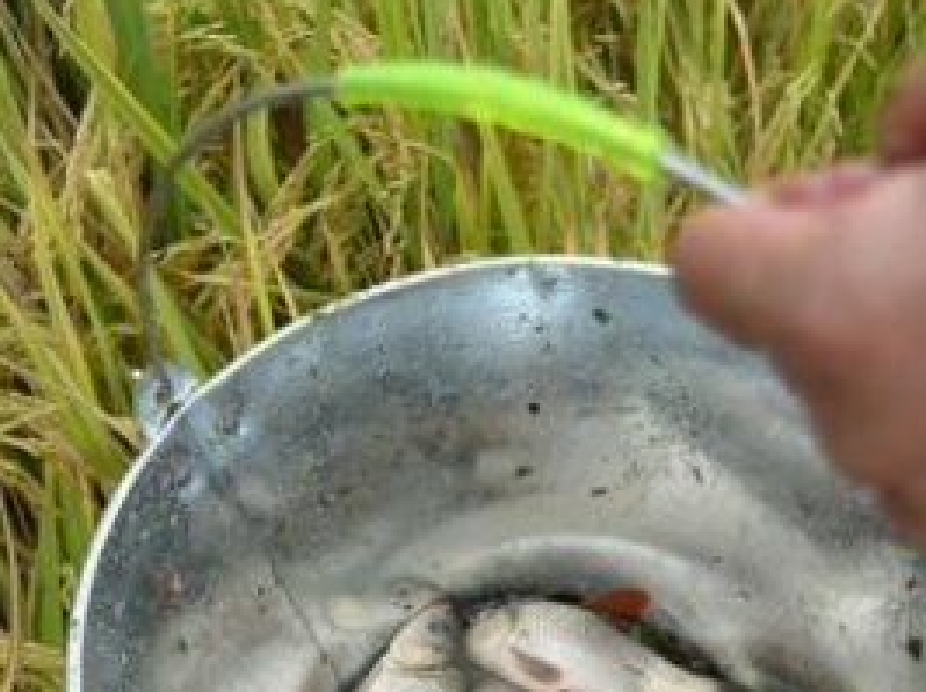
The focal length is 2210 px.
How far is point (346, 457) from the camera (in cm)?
76.0
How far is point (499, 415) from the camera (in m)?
0.770
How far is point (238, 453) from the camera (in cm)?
71.4
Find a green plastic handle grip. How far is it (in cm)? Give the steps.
Position in the image: (506, 106)
Edges: (335, 71), (666, 144)
Size in the image = √((666 − 335)² + (144 − 71)²) = 339 px
Real size ≈ 8.0 cm
Depth = focal length × real size ÷ size in the image = 2210 × 8.0 ÷ 339 = 52.2 cm
